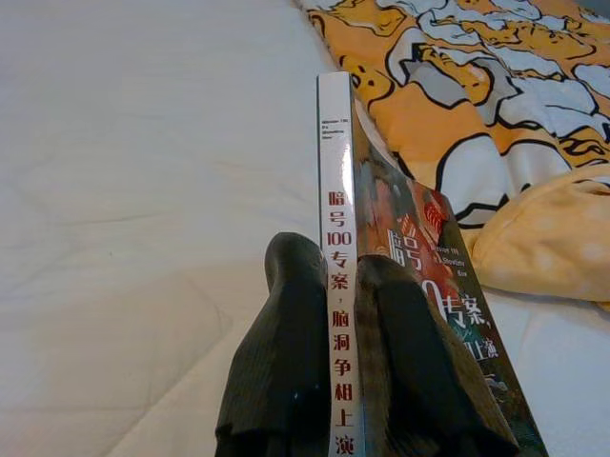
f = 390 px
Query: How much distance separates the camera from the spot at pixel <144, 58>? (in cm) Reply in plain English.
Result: The spot at pixel <144, 58> has a depth from the camera of 40.5 centimeters.
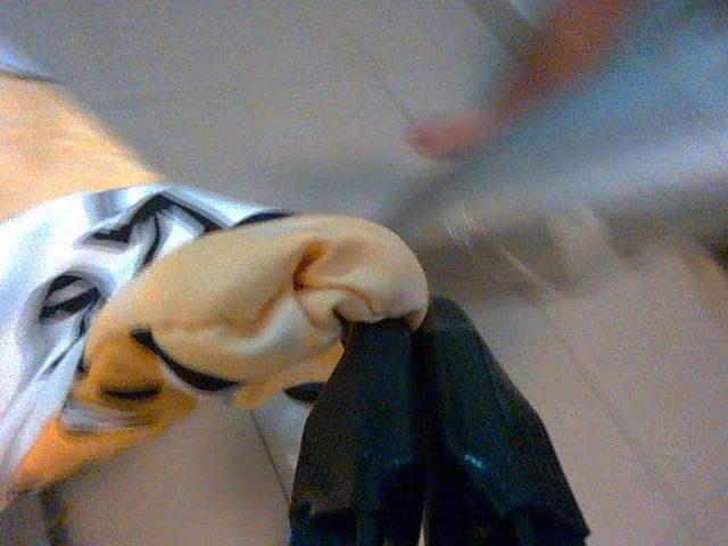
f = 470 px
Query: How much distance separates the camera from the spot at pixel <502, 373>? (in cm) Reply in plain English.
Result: The spot at pixel <502, 373> has a depth from the camera of 7.3 centimeters.
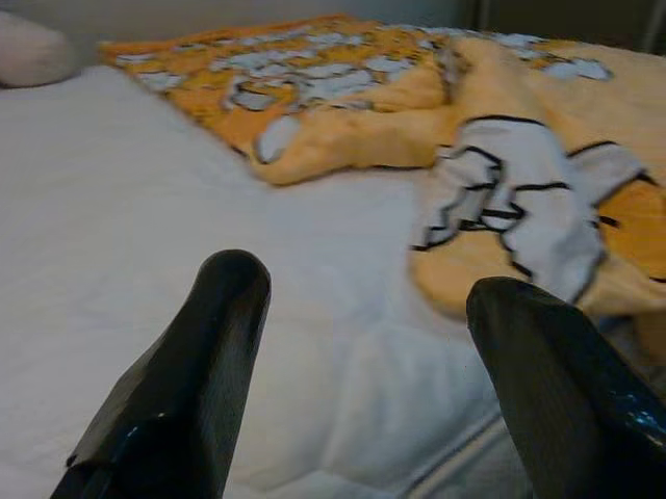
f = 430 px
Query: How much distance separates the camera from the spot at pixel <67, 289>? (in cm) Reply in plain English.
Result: The spot at pixel <67, 289> has a depth from the camera of 35.5 centimeters.
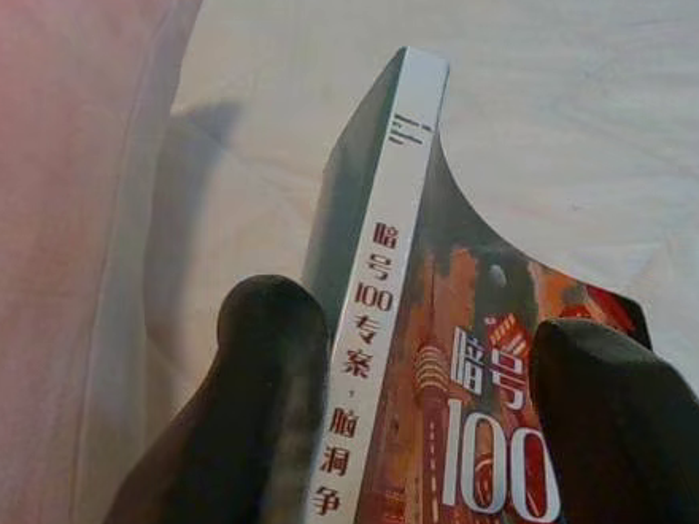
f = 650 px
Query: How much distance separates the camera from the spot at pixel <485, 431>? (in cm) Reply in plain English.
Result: The spot at pixel <485, 431> has a depth from the camera of 14.6 centimeters.
